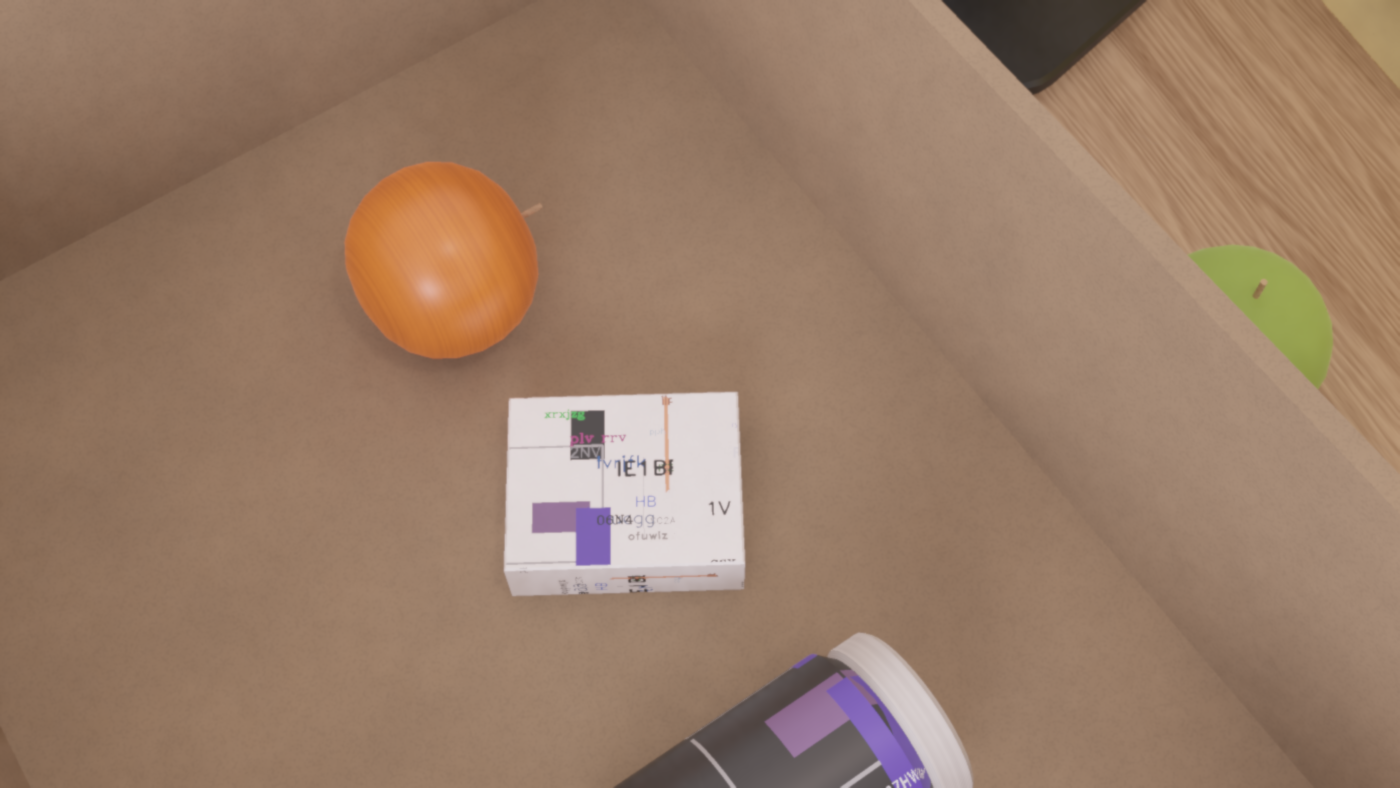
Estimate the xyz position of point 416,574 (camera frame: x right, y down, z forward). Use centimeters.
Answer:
(-10.9, 6.9, 62.0)

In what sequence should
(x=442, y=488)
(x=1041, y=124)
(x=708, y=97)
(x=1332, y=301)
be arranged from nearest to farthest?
(x=1041, y=124), (x=442, y=488), (x=1332, y=301), (x=708, y=97)

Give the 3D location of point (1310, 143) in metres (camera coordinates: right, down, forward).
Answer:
(0.271, -0.111, 0.714)

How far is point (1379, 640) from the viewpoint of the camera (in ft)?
1.610

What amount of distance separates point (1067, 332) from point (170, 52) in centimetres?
36.6

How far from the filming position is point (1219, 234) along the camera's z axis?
69.3 cm

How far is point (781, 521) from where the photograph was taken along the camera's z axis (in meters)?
0.629

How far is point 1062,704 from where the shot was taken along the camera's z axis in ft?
1.950

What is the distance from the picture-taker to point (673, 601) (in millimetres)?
614

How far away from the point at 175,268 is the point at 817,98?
281mm

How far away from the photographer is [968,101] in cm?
53.4

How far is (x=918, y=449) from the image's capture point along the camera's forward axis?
64.2 centimetres

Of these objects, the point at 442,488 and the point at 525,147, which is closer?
the point at 442,488

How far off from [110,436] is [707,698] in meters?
0.263

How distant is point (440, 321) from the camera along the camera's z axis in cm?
61.0

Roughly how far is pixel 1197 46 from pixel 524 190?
0.315 metres

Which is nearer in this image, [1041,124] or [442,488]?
[1041,124]

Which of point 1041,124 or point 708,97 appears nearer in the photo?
point 1041,124

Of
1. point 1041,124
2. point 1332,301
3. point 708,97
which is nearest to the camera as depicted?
point 1041,124

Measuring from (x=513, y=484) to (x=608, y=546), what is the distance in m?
0.044

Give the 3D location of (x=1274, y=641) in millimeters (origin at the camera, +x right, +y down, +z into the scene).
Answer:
(195, 84, 548)

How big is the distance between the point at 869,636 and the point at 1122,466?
11.3cm

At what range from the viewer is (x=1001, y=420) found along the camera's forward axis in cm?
64.6
